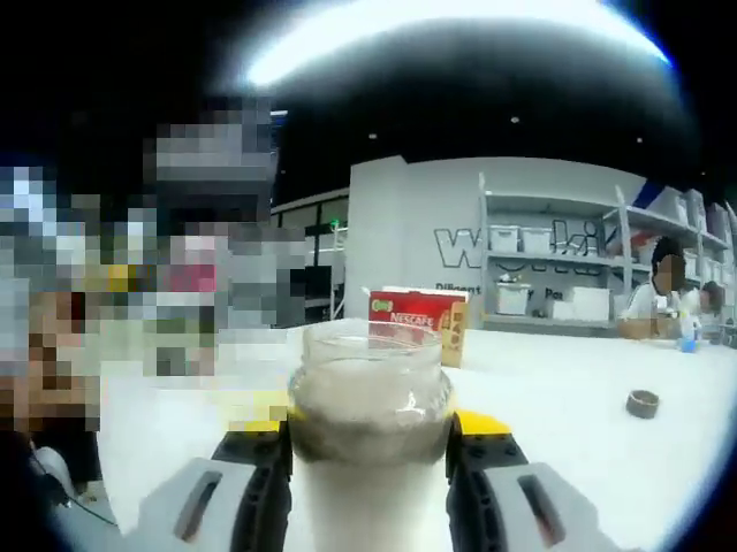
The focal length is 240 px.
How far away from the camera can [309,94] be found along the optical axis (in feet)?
5.28

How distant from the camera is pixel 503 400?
1.144 ft

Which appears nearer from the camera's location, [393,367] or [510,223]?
[393,367]

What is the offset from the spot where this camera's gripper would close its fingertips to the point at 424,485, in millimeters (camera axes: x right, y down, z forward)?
(12, 26, -48)

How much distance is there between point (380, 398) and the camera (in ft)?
0.24

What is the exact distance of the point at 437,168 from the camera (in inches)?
105.76

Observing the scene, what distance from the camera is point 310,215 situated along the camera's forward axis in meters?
4.12

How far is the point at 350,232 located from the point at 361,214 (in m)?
0.27

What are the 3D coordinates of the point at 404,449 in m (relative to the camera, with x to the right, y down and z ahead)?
(0.012, 0.053, 0.072)

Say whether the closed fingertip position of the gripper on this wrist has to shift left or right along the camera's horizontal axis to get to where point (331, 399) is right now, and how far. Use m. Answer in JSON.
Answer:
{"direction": "left", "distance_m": 0.025}

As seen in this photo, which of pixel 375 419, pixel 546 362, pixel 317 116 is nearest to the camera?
pixel 375 419

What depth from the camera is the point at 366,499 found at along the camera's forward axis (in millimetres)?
73

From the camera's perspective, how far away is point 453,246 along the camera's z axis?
104.88 inches

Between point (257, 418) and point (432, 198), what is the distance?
3.04 metres

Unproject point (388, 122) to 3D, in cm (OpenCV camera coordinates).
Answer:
(18.6, -186.3, 210.6)

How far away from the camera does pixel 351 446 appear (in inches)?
2.79

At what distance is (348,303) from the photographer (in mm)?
3010

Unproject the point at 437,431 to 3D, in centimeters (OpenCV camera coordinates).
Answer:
(2.5, 5.1, 8.0)

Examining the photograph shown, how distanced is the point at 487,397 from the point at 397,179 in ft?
9.35

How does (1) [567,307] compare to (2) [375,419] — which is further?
(1) [567,307]

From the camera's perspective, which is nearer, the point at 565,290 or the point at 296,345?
the point at 296,345

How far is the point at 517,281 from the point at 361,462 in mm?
2198

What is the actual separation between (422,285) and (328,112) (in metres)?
2.24

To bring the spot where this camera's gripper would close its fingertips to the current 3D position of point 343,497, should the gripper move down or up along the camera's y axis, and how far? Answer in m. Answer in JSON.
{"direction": "down", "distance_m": 0.028}

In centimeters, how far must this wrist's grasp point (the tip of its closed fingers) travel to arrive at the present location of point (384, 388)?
6.0

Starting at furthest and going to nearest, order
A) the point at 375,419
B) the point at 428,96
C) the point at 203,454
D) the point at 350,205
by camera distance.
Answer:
the point at 350,205 → the point at 428,96 → the point at 203,454 → the point at 375,419

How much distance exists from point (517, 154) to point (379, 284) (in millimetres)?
2396
